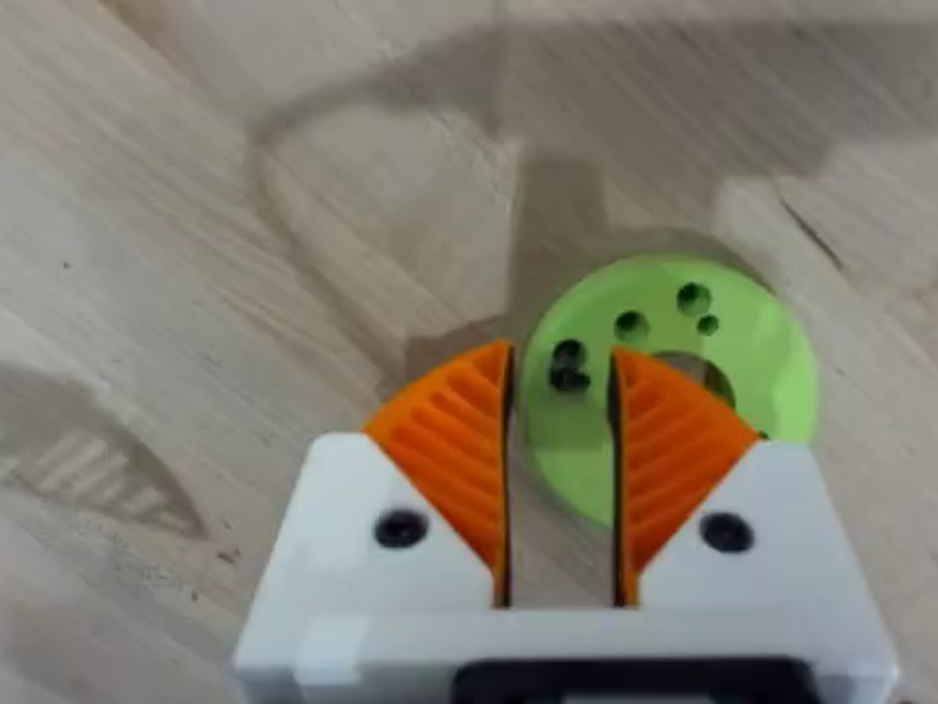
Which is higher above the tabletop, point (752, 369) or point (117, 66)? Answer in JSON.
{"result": "point (752, 369)"}
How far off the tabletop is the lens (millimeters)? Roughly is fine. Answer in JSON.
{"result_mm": 217}
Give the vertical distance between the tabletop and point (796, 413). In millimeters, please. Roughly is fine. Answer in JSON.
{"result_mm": 20}
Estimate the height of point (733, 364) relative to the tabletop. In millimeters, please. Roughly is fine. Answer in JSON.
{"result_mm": 21}
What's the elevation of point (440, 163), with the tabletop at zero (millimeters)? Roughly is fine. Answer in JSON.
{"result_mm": 0}
